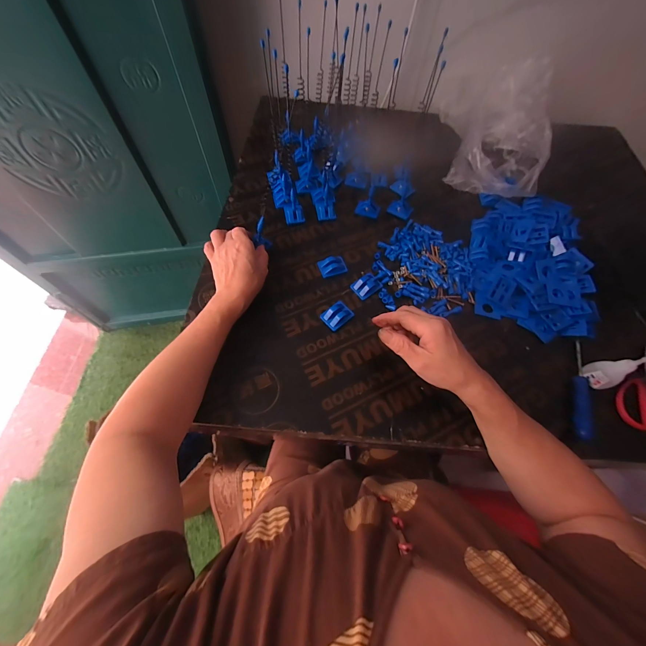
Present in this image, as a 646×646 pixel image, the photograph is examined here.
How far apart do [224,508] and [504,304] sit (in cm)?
69.6

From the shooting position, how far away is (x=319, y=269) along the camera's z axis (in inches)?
19.22

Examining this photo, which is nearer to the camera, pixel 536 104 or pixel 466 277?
pixel 466 277

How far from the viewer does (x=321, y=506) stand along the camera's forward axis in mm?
262

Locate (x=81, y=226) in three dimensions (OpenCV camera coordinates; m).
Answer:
(-0.701, -0.281, 0.838)

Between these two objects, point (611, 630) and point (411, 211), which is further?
point (411, 211)

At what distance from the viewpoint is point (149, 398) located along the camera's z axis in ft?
0.96

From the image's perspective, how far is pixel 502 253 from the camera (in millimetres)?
508

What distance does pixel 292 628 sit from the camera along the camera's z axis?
0.537ft

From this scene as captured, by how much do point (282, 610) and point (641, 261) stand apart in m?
0.71

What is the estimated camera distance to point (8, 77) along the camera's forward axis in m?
0.53

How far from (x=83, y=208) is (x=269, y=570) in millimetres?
979

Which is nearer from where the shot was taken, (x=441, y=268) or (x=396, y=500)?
(x=396, y=500)

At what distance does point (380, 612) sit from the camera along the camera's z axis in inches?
6.64

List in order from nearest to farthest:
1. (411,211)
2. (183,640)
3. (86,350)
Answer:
(183,640), (411,211), (86,350)

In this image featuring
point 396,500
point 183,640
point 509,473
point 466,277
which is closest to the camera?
point 183,640

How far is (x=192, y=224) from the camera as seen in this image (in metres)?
0.89

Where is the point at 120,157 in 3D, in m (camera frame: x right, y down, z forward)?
(-0.480, -0.392, 0.684)

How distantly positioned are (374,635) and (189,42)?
32.51 inches

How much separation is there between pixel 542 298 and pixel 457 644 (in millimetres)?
458

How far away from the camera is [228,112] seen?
2.508 ft

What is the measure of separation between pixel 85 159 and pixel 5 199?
0.916 feet

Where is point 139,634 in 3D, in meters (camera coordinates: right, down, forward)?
(-0.095, 0.161, 0.150)
